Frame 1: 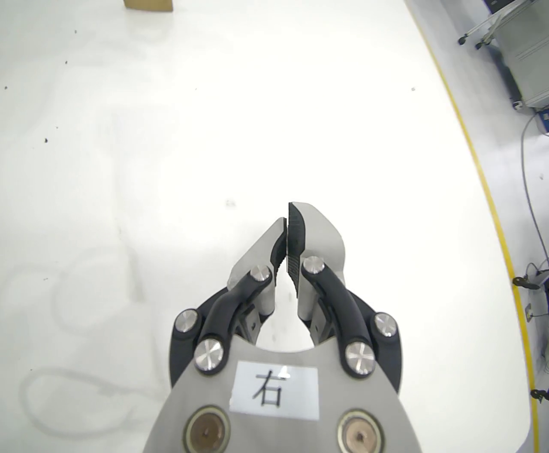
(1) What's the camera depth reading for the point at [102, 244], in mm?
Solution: 145
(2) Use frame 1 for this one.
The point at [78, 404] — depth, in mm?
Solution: 121
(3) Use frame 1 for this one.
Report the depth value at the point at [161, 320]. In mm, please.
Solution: 146
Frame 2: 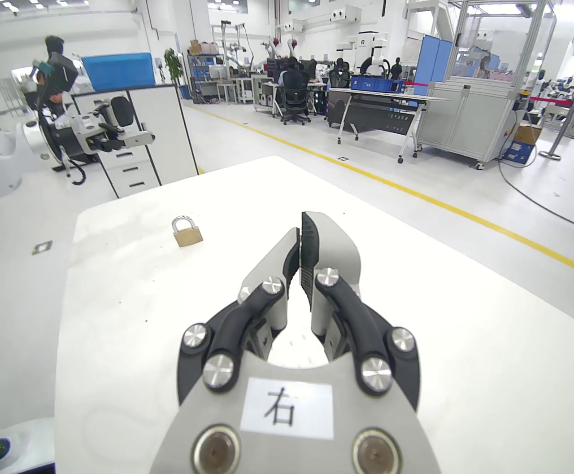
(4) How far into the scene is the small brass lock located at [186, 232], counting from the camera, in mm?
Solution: 407
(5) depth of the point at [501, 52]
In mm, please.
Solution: 1906
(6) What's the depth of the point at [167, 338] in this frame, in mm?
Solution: 270
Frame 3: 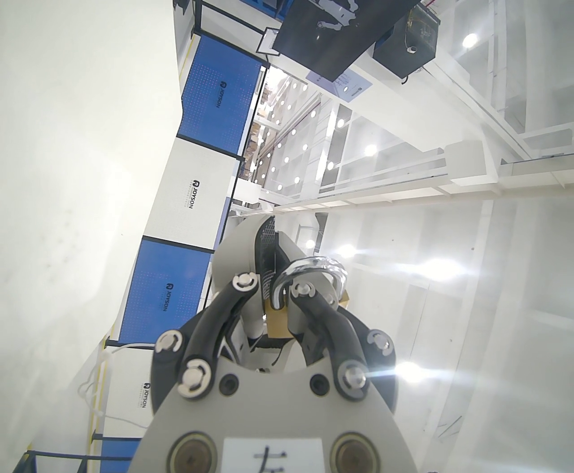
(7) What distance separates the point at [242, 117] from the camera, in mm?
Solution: 2984
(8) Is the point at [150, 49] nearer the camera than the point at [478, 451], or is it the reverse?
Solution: point at [150, 49]
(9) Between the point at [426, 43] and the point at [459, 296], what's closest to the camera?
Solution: point at [426, 43]
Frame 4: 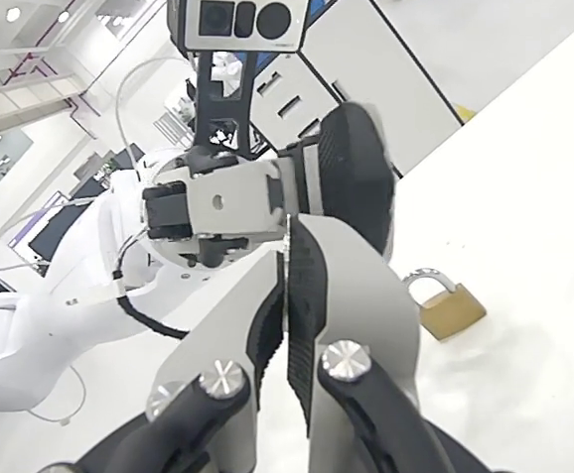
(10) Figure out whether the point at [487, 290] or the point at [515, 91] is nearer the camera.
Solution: point at [487, 290]
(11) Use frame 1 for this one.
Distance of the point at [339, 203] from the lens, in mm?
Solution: 202
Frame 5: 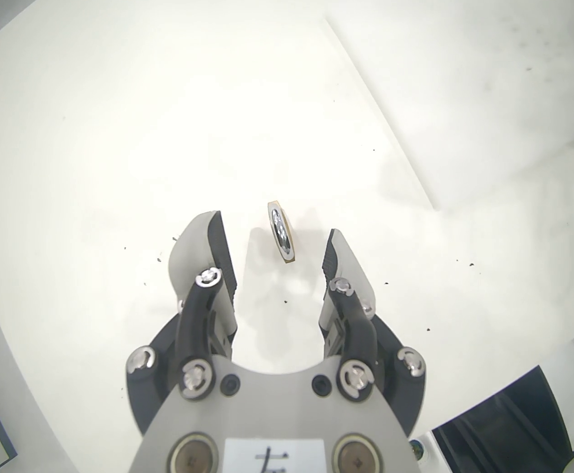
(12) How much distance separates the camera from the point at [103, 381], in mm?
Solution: 195
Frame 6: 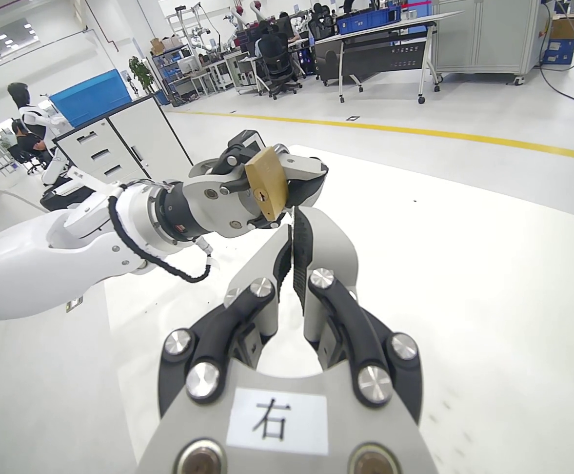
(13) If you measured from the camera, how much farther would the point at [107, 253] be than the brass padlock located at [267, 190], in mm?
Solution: 33
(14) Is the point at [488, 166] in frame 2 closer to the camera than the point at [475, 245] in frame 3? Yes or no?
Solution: yes
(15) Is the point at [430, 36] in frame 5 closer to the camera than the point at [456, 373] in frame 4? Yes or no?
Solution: yes
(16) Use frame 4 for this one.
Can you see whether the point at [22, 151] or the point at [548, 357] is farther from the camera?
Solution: point at [22, 151]
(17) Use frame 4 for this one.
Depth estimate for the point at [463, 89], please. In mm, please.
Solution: 2787
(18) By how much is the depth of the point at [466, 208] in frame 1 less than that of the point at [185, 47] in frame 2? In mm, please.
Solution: 4924
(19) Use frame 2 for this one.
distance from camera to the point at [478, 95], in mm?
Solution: 2102
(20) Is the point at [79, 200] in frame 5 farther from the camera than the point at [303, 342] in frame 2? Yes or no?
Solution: no
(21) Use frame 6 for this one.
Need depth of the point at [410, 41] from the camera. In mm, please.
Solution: 2121
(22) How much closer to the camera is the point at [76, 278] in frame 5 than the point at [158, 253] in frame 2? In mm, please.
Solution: 214
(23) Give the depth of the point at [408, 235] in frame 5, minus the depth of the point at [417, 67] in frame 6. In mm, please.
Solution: -1969
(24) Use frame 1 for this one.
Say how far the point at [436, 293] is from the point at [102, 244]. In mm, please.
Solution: 321
